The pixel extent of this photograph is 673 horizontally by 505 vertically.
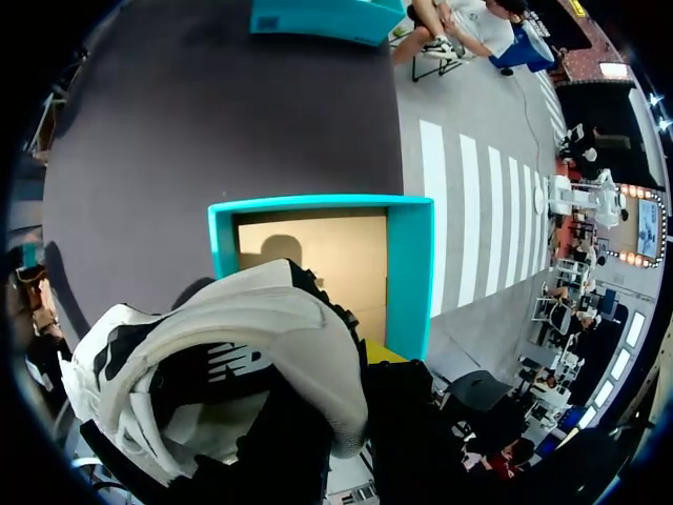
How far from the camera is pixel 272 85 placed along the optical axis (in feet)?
0.990

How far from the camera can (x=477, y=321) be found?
192.5 centimetres

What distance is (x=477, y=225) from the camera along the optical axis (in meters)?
1.656

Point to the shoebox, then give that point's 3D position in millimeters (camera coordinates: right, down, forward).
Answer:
(410, 264), at (101, 10, 371)

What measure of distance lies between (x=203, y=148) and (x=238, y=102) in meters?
0.105

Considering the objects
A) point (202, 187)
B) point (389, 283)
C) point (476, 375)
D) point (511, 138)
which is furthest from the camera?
point (511, 138)

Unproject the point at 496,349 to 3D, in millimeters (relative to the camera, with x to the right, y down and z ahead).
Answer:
(1935, 1211, 2307)

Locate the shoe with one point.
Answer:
(211, 359)

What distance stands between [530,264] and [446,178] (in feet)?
6.632

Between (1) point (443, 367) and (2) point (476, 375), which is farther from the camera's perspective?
(1) point (443, 367)

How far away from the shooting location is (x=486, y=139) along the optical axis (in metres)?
1.556

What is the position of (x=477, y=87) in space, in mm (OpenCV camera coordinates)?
(1259, -1704, 1435)

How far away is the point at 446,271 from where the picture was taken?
1594 millimetres

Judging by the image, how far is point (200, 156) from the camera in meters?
0.285

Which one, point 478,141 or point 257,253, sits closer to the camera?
point 257,253

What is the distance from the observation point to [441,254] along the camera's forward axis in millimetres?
1538

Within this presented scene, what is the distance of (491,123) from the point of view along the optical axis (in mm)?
1563

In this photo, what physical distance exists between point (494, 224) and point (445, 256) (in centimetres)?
74.3

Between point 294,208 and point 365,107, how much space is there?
0.260 metres
